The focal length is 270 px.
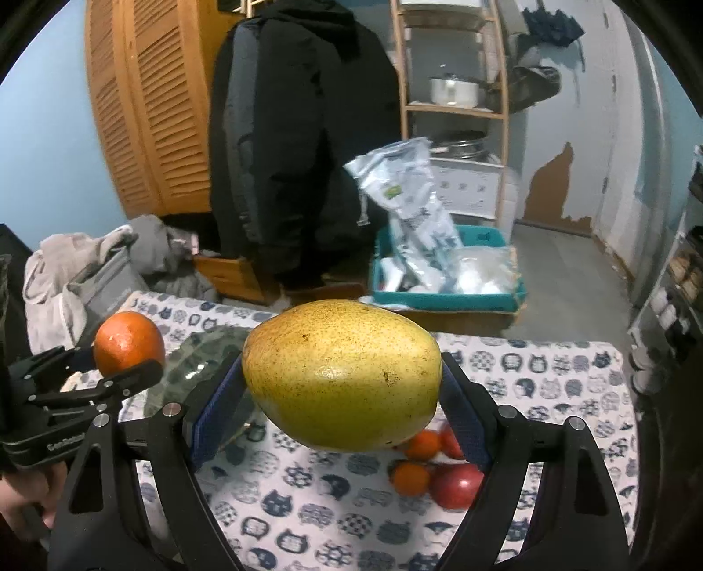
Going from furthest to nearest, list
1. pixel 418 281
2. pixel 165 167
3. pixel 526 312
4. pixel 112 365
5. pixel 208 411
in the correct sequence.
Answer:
1. pixel 526 312
2. pixel 165 167
3. pixel 418 281
4. pixel 112 365
5. pixel 208 411

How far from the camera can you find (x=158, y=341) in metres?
0.167

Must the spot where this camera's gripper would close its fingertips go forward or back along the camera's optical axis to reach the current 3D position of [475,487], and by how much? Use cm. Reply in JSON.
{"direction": "forward", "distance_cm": 7.3}

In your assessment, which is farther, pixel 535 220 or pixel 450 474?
pixel 535 220

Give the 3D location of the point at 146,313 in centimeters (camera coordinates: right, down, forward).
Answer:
(-48.7, 7.3, 55.5)

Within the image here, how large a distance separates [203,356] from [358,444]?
1.544 feet

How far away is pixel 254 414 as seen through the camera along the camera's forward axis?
0.355 metres

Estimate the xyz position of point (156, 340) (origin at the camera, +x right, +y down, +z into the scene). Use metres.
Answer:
(-0.136, 0.042, 0.164)

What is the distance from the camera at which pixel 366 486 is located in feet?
0.887

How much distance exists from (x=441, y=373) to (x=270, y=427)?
30.9 centimetres

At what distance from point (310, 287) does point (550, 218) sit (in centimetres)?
153.3

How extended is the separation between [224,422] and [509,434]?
9.5 cm

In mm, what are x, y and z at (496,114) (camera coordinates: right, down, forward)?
(423, -458, 537)

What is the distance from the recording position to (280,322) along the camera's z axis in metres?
0.103

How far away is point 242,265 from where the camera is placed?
37.39 inches

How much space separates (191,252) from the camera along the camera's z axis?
101.2 cm

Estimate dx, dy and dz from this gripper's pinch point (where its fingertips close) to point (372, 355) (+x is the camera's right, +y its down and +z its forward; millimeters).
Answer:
(10, -13, -42)

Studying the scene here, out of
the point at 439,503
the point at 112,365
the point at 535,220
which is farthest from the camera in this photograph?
the point at 535,220

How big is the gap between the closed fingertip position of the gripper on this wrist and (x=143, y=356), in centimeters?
14.1

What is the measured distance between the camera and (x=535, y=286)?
1000 millimetres

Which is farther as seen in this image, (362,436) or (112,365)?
(112,365)

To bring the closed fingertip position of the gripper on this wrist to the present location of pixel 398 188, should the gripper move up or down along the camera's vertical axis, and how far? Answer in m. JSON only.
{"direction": "up", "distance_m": 0.239}

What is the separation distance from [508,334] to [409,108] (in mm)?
831

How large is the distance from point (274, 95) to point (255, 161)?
0.545ft

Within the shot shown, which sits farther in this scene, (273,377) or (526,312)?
(526,312)

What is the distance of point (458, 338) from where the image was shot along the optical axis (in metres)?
0.403

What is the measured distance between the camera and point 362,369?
85 mm
